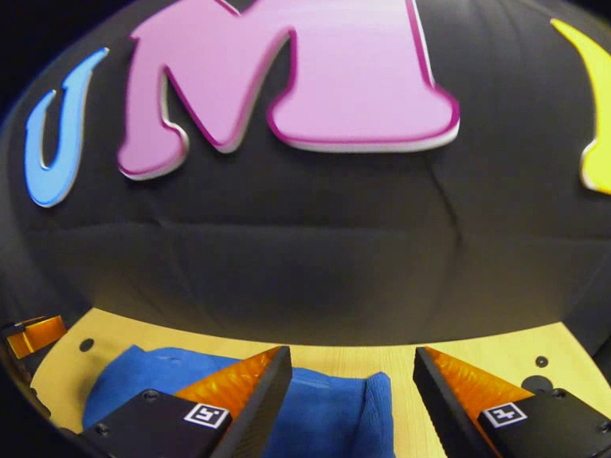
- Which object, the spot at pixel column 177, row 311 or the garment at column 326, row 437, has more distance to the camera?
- The spot at pixel column 177, row 311 is the farther one.
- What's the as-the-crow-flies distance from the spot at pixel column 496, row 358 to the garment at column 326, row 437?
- That's roughly 26.8 cm.
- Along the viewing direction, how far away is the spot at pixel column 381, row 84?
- Maybe 16.8 cm.
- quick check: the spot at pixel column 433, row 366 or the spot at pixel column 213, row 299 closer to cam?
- The spot at pixel column 433, row 366 is closest.
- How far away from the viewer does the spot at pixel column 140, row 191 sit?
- The spot at pixel column 140, row 191 sits about 25.4 cm away.
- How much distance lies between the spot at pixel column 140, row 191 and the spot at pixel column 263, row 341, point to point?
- I get 28.9 cm.
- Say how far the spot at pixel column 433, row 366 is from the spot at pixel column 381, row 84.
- Best guess: 22.4 cm.
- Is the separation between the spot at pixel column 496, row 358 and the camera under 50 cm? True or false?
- true
